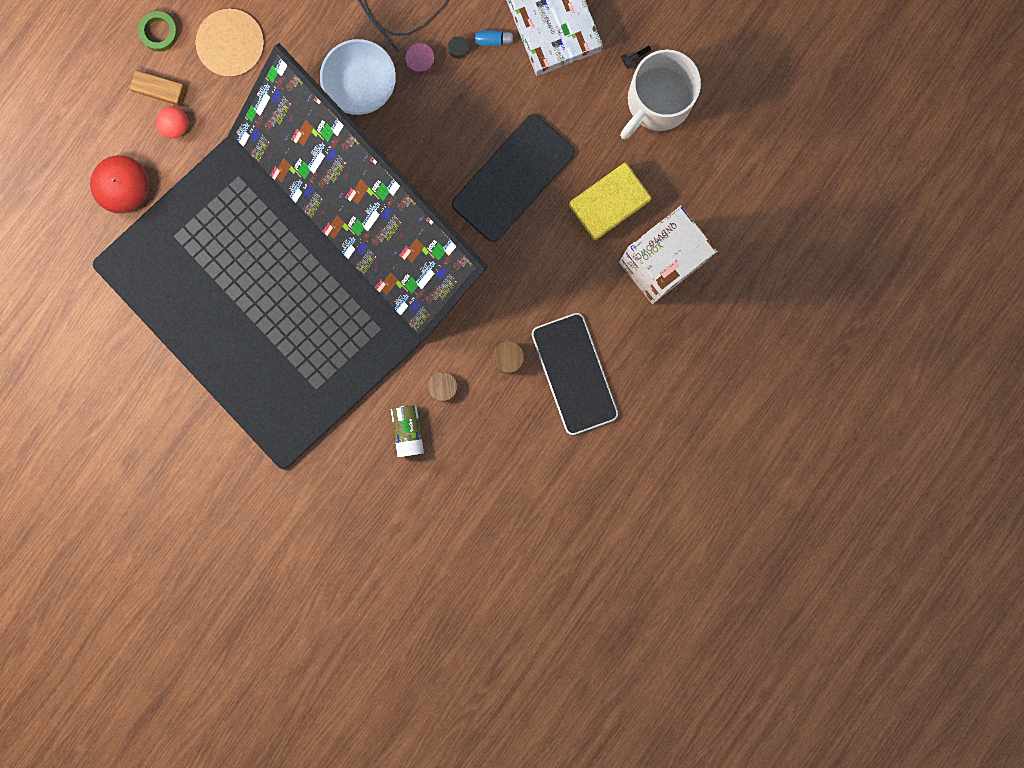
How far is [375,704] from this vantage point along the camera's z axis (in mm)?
2474

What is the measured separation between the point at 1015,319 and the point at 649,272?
1.697 ft

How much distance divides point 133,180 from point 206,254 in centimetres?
12.9

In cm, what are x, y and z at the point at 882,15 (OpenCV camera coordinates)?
(46.8, -46.5, 249.7)

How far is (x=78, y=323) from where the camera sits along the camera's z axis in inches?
97.92

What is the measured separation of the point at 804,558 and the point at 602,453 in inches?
11.22

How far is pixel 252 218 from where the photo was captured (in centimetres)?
247.8

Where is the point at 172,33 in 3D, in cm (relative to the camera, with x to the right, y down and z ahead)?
(-42.5, -43.9, 247.8)

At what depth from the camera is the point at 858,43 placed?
2.496 meters

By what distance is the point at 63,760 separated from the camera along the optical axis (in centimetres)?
247.2

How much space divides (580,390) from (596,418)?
40 mm

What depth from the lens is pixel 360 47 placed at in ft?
8.134

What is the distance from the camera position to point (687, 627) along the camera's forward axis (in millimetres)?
2477

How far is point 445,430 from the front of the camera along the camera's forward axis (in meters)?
2.483
